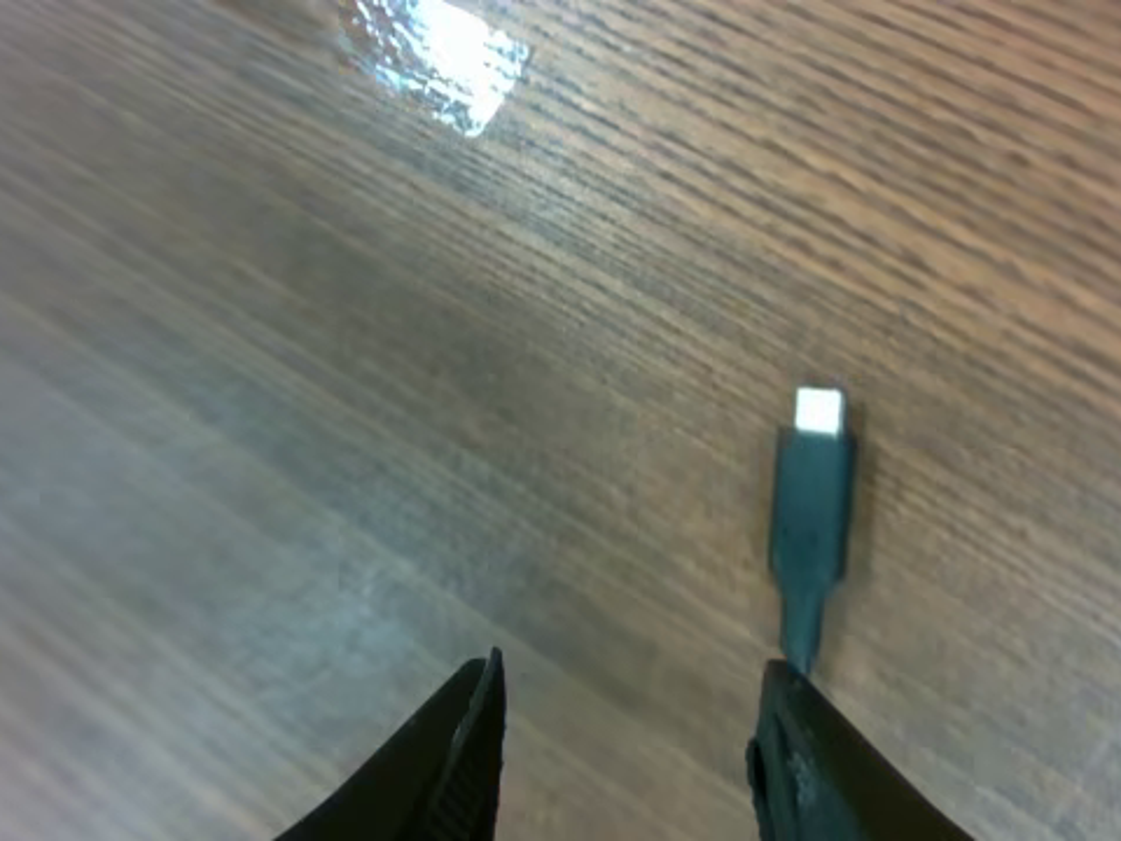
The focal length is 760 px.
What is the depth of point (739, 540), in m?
0.125
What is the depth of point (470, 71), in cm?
13.1
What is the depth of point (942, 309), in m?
0.114
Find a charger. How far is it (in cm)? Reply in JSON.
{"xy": [811, 505], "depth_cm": 11.9}
